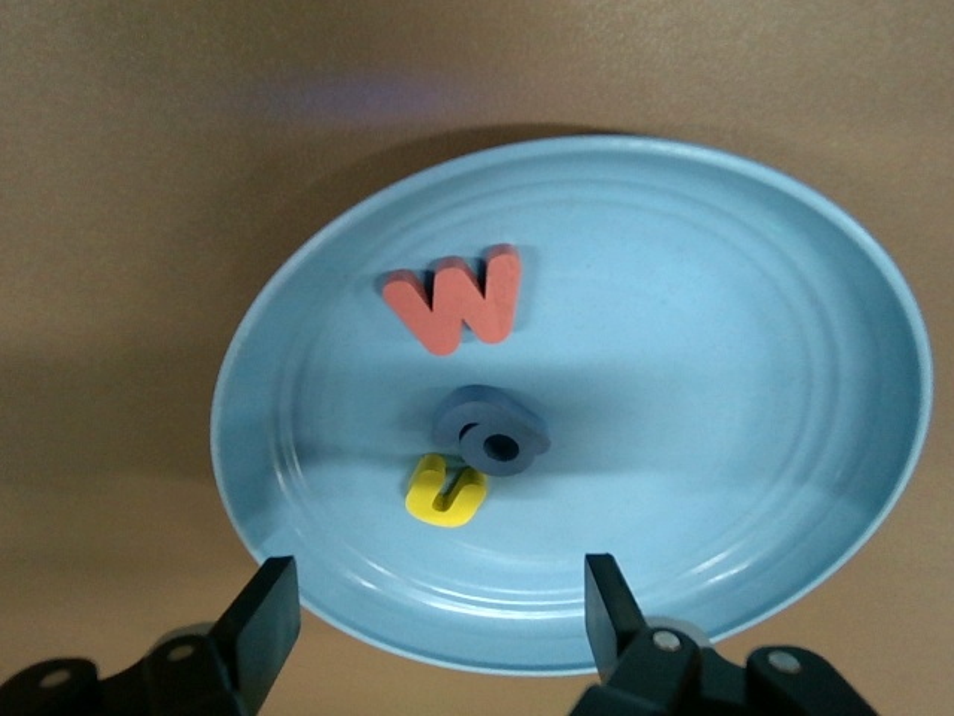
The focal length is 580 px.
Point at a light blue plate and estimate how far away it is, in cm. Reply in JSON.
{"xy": [717, 349], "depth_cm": 16.6}
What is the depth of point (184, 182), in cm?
14.1
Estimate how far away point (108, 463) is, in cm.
19.1
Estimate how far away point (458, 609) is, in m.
0.217
